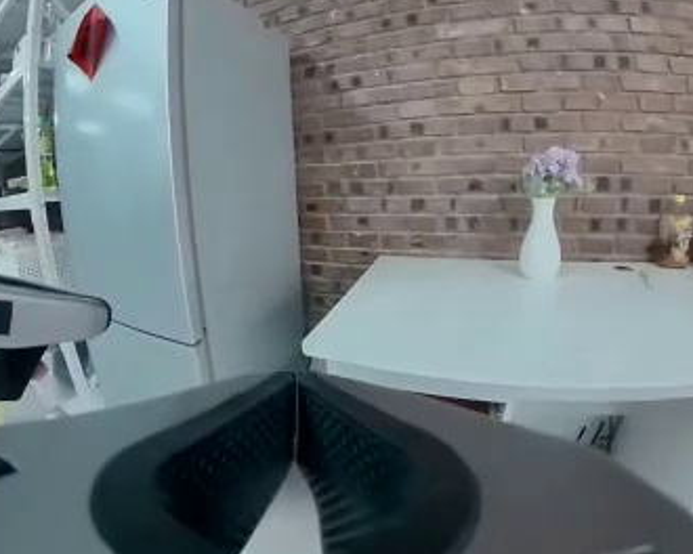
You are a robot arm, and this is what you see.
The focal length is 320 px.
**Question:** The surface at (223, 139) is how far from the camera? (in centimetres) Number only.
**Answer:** 64.0

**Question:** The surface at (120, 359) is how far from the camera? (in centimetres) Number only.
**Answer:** 75.4

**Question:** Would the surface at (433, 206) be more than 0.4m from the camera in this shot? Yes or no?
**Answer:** Yes

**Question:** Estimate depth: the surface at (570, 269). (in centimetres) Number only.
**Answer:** 82.6

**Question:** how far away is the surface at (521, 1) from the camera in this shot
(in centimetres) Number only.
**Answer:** 67.6

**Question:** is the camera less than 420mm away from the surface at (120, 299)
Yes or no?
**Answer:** No

